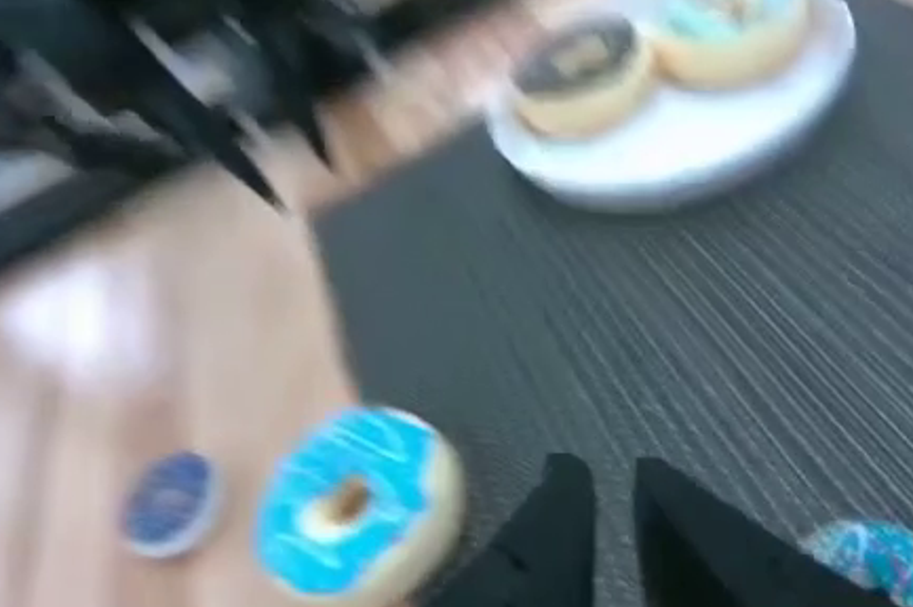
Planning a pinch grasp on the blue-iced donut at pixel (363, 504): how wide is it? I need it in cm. 7.7 cm
